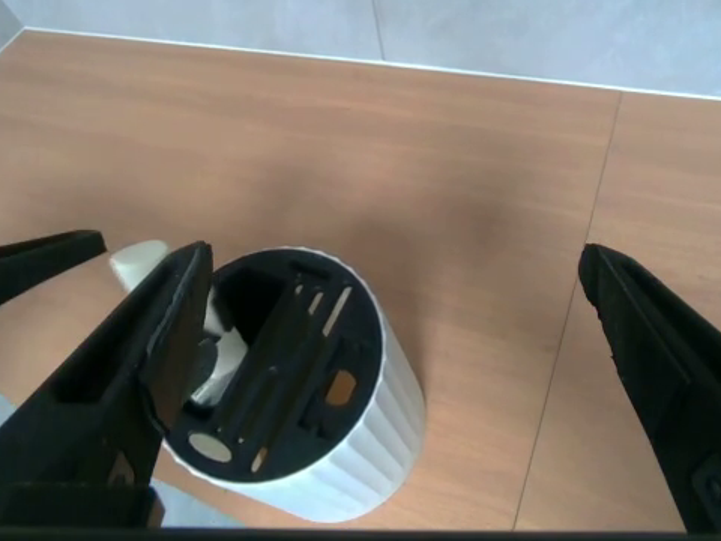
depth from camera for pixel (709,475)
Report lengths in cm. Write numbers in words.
Eight centimetres.
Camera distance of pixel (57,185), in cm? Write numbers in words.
Seventy-three centimetres.
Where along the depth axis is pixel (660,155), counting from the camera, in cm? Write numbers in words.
Fifty-one centimetres.
